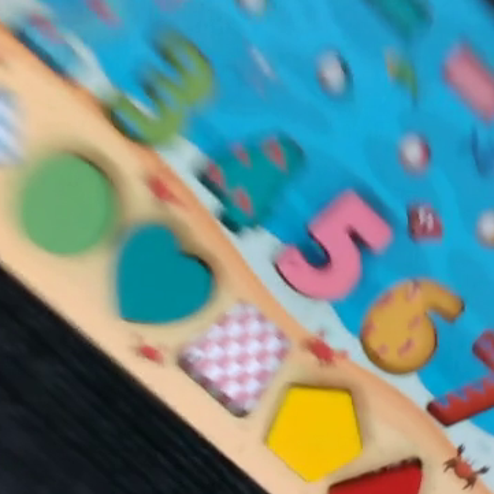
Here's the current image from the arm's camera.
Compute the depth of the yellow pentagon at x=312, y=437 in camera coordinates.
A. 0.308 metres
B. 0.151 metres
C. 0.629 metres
A.
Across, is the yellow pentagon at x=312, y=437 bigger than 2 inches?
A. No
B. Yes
A.
